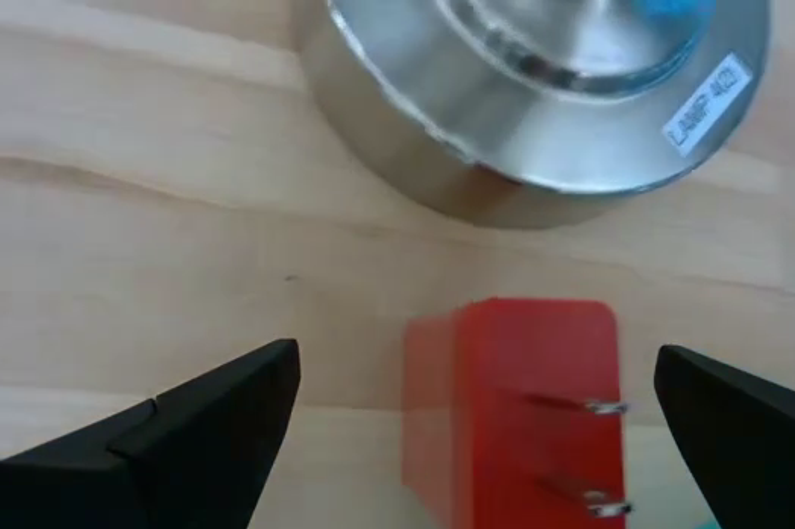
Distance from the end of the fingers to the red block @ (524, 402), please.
About 31 mm straight-line.
